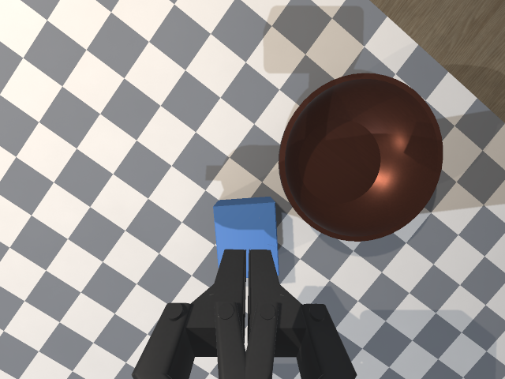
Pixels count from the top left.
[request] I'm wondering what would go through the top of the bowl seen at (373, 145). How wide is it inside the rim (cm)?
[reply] 10.4 centimeters.
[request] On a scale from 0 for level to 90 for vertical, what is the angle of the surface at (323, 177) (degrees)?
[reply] 0°.
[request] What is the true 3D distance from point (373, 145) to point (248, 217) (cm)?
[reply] 11.9 centimeters.
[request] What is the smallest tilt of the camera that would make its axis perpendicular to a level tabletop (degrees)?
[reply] 6°.
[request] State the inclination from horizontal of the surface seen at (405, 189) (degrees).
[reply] 65°.
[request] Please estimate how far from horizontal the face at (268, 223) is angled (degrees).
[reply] 0°.
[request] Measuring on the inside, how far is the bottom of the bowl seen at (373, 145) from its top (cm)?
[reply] 3.2 centimeters.
